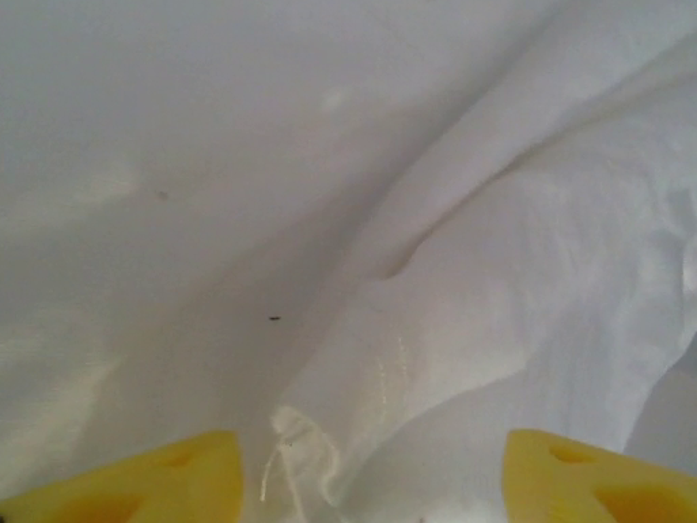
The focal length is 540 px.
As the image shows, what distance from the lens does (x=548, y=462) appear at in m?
0.076

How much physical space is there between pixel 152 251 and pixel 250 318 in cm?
2.6

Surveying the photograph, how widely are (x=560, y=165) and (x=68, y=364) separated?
15.2cm

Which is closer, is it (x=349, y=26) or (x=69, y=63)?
(x=69, y=63)

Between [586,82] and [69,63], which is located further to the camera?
[586,82]

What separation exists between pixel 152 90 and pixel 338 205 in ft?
0.163

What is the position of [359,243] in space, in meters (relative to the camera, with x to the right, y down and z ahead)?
(0.003, -0.004, 0.137)

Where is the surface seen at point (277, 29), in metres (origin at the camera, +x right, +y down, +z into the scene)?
(-0.016, -0.054, 0.124)

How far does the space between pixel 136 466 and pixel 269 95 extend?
0.082m

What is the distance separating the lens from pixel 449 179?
5.92 inches

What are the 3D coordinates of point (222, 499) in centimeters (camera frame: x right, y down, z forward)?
(-2.0, 3.8, 8.5)

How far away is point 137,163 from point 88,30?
0.026m

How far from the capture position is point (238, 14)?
0.118 metres

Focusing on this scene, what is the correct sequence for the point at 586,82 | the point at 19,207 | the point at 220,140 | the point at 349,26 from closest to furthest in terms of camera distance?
1. the point at 19,207
2. the point at 220,140
3. the point at 349,26
4. the point at 586,82

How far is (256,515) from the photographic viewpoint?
4.59 inches

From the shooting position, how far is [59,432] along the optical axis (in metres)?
0.098

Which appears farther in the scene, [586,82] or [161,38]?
[586,82]

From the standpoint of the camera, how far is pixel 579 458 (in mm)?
78

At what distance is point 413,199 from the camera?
5.69 inches

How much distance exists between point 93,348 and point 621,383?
0.635 feet

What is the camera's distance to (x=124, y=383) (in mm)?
104

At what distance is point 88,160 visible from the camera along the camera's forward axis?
10.0 centimetres

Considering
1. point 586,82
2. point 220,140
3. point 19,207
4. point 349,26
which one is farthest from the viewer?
point 586,82
